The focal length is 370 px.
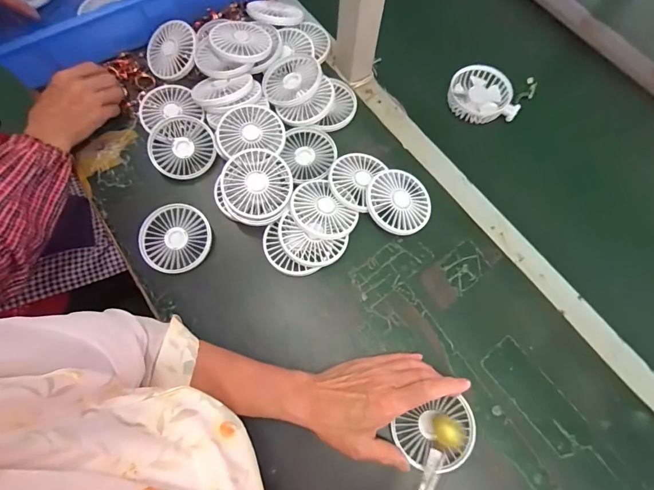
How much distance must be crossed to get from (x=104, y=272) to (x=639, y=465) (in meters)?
0.767

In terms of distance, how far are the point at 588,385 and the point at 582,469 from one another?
0.284 ft

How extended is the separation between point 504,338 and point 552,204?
1.635 feet

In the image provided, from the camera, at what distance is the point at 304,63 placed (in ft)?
1.754

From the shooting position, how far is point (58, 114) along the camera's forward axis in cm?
50.2

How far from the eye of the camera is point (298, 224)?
1.499 feet

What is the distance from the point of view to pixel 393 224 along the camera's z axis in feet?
1.501

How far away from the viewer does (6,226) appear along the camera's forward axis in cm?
42.2

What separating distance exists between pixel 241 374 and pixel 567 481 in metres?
0.360

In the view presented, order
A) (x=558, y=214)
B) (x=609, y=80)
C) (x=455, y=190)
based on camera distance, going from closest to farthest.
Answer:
(x=455, y=190)
(x=609, y=80)
(x=558, y=214)

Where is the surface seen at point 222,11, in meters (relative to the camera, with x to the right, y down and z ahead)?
(-0.168, -0.375, 0.592)

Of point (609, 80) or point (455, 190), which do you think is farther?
point (609, 80)

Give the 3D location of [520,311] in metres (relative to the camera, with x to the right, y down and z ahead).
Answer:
(0.236, 0.081, 0.449)

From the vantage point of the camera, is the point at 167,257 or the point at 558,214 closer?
the point at 167,257

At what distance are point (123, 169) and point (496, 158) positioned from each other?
2.366 feet

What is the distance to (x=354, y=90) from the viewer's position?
55.3 centimetres

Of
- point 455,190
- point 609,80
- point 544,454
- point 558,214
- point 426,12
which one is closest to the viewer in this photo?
point 544,454

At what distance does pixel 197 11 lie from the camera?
576 mm

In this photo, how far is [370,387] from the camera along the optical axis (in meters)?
0.379

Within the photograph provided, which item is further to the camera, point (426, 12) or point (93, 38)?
point (426, 12)

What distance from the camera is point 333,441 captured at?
369mm

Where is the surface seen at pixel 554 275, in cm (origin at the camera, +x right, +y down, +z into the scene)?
(29.2, 3.9, 47.3)

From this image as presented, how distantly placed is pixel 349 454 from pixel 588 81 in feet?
2.431
